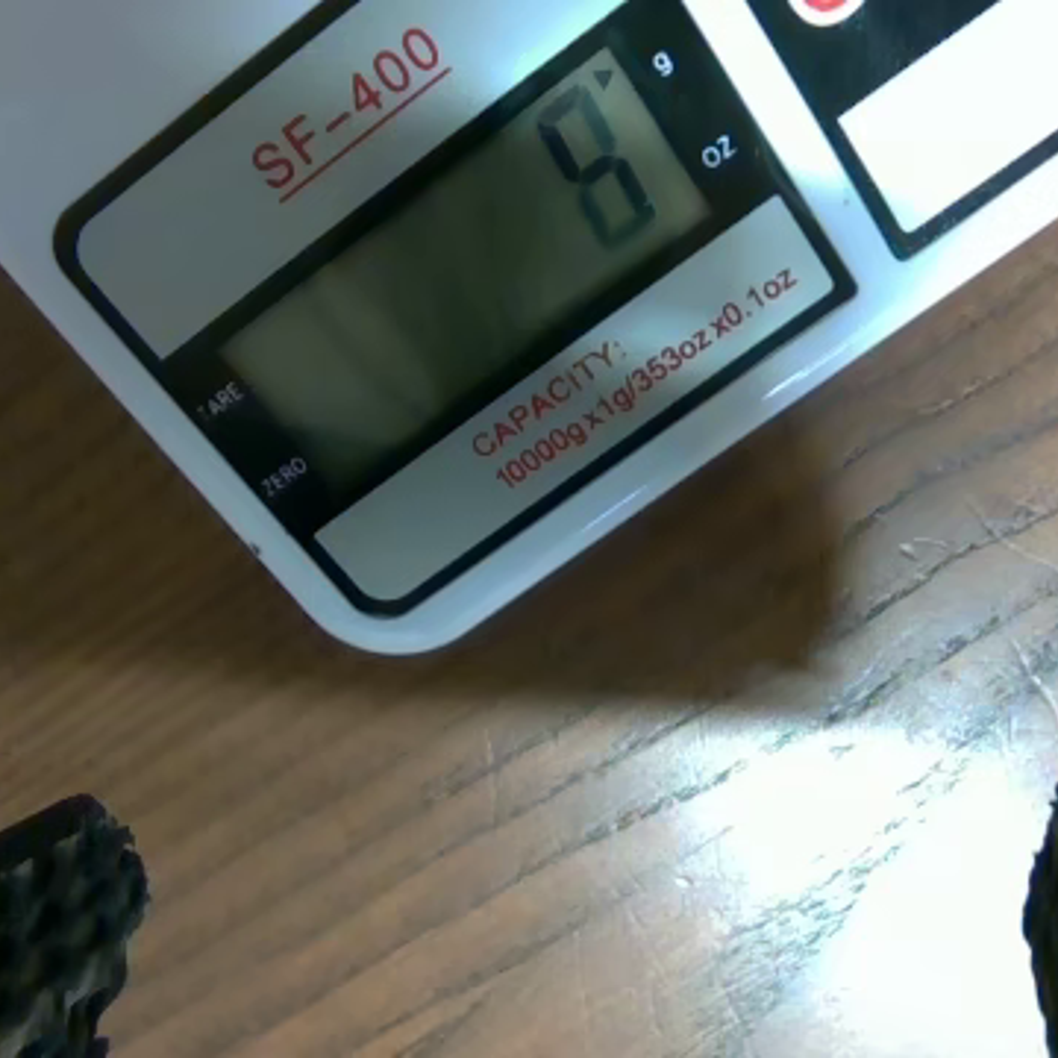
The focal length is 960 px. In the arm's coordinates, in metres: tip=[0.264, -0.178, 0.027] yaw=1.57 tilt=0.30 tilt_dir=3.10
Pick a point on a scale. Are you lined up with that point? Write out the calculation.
Scale: pixel (451, 248)
Going straight down, the gripper lands at: (581, 730)
Gap right in the image ≈ -0.014 m
Gap up in the image ≈ 0.062 m
Image right, in the arm's axes = (cos(yaw), sin(yaw)) = (cos(1.57), sin(1.57)) = (0.001, 1.000)
Image up, in the arm's axes = (-sin(yaw), cos(yaw)) = (-1.000, 0.001)
Move = gap right · image right + gap up · image up = -0.014 · (0.001, 1.000) + 0.062 · (-1.000, 0.001) = (-0.062, -0.014) m
Goal = tip + move = (0.264, -0.178) + (-0.062, -0.014) = (0.202, -0.192) m
Distance to move = √((-0.062)² + (-0.014)²) = 0.064 m
Lined up (within 0.02 m)? 0.064 ≥ 0.02, so no
